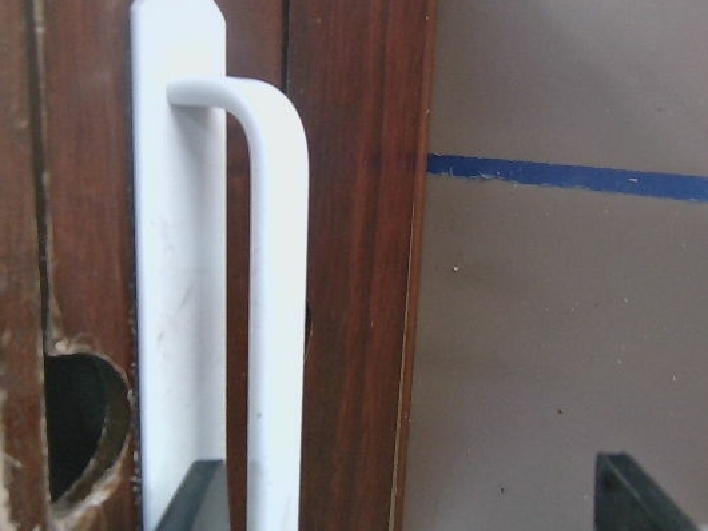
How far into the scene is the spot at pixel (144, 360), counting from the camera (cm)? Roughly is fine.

15 cm

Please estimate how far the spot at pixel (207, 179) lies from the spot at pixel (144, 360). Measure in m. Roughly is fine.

0.05 m

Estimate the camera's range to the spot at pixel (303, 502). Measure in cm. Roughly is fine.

24 cm

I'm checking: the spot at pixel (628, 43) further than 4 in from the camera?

yes

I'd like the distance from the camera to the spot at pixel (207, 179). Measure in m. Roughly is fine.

0.16 m

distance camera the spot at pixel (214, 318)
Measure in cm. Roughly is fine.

17 cm

